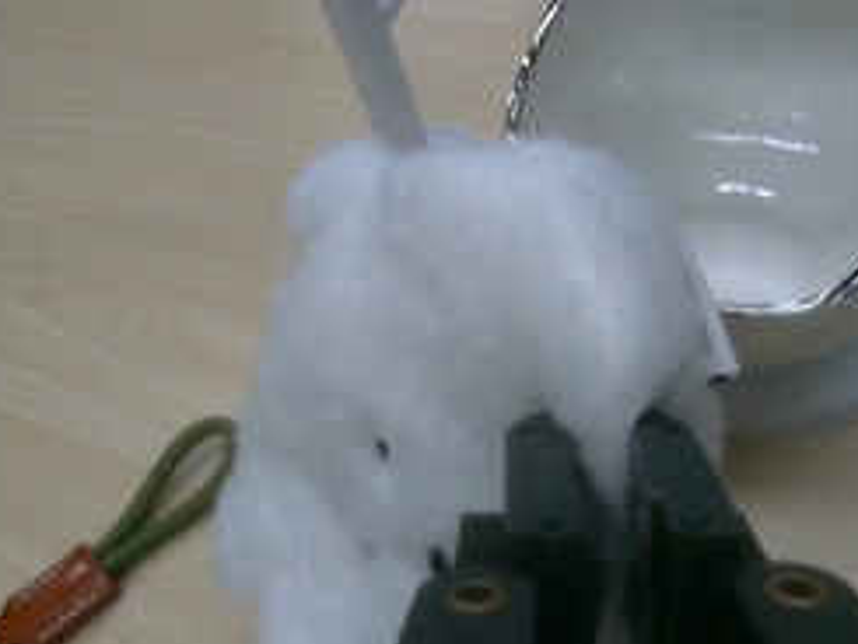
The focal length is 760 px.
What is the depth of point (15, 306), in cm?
35.1
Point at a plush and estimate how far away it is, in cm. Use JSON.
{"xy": [485, 302], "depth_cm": 11.6}
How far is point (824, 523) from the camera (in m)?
0.23
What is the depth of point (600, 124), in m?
0.23
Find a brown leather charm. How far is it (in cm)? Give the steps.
Pixel: (54, 603)
Edge pixels: (31, 581), (70, 631)
Size in the image = sqrt((70 - 31)^2 + (631 - 581)^2) = 63 px
Actual size: about 2.2 cm
Distance = focal length * actual size / size in the image = 760 * 2.2 / 63 = 26.5 cm
